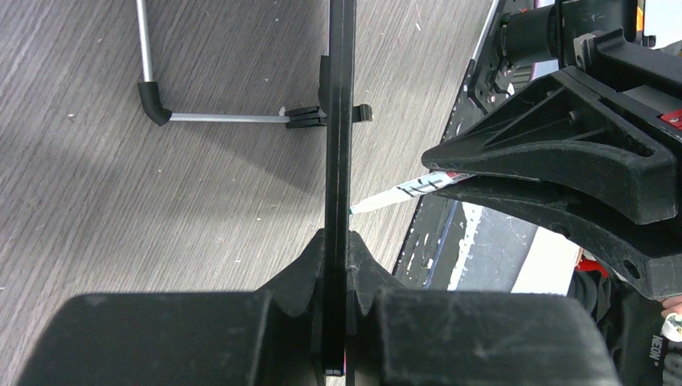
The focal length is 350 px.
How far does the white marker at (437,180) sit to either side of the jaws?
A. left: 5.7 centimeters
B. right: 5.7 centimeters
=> B.
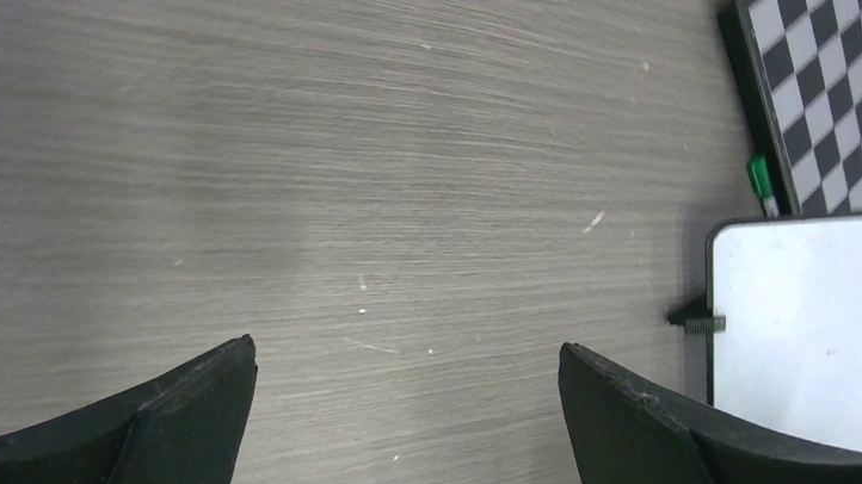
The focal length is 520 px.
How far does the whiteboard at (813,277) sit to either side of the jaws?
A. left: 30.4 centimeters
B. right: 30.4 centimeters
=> B.
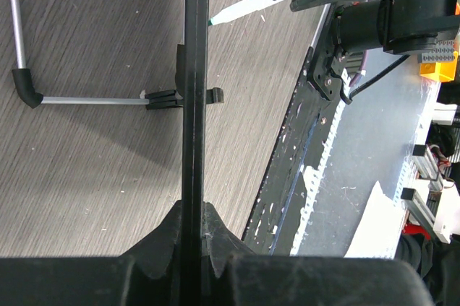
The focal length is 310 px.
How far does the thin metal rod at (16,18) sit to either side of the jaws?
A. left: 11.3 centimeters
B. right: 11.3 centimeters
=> A.
